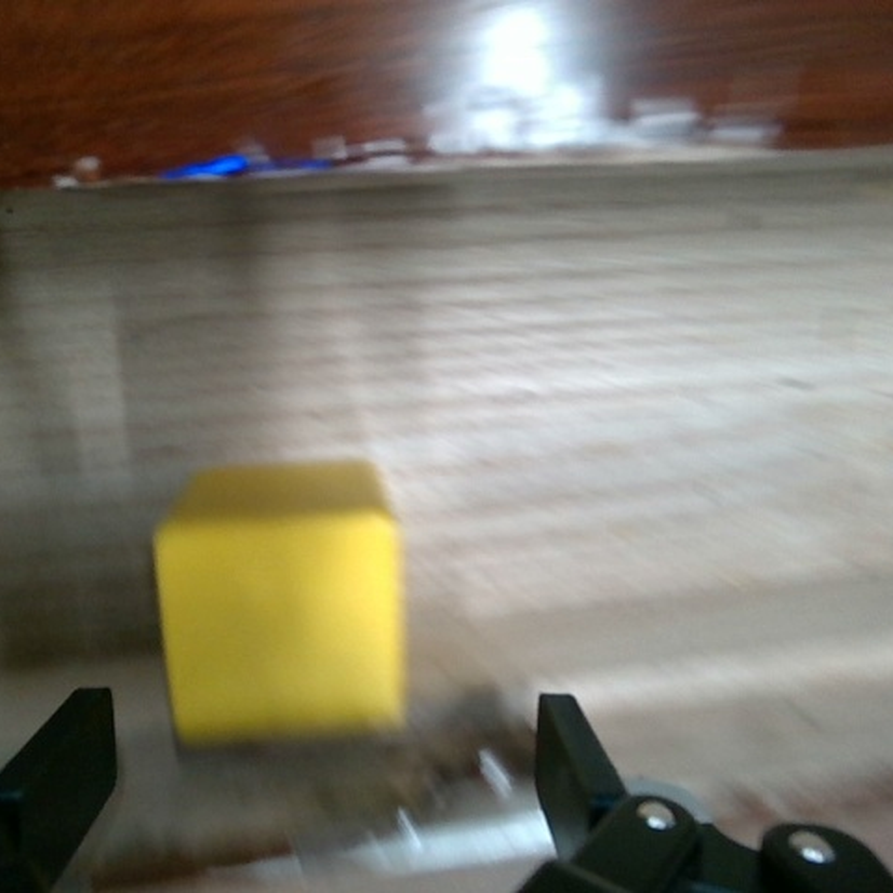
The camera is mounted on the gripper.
(1) Describe the move, relative to the hand, that would put the fingertips at the yellow block seen at (278, 599). Use mm. Use a full sentence.
Solution: The fingertips will meet the yellow block seen at (278, 599) after a gripper-frame move of 10 millimeters left, 31 millimeters up and 13 millimeters back.
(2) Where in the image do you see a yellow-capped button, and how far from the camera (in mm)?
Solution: I don't see any yellow-capped button in this image.
